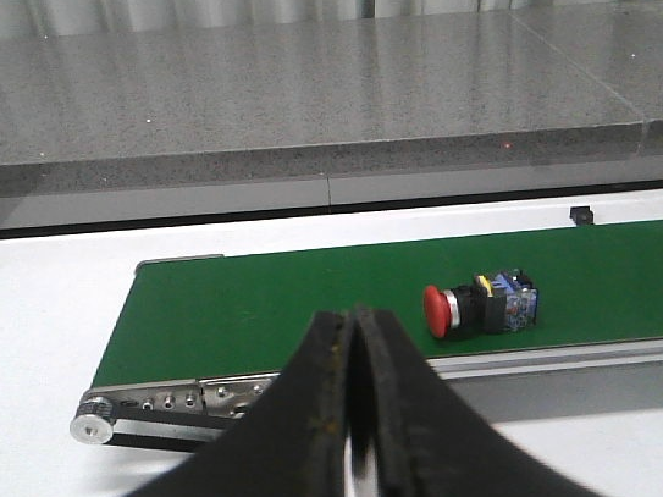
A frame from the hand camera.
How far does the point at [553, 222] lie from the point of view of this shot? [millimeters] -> 685 millimeters
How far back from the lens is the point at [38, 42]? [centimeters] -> 119.3 centimeters
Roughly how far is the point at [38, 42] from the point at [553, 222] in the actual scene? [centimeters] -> 104.9 centimeters
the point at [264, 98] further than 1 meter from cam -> no
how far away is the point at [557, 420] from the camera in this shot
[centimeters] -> 46.1 centimeters
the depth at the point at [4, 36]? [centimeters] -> 121.3 centimeters
